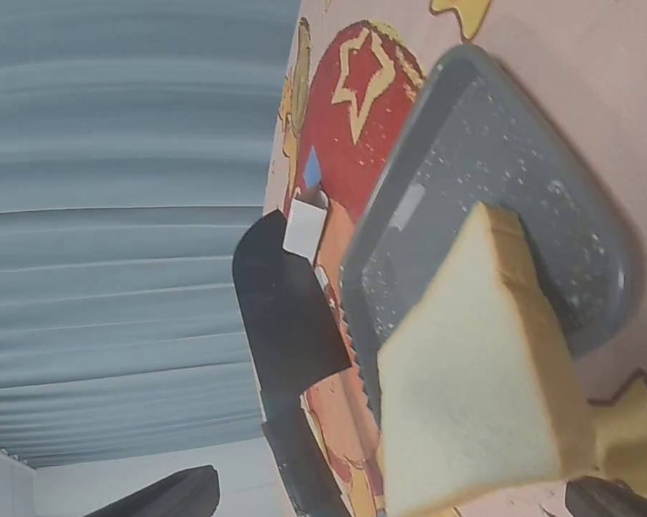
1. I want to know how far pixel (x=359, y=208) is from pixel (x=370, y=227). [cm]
About 4.0 cm
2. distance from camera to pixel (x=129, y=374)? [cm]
About 188.2 cm
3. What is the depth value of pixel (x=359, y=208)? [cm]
About 22.3 cm
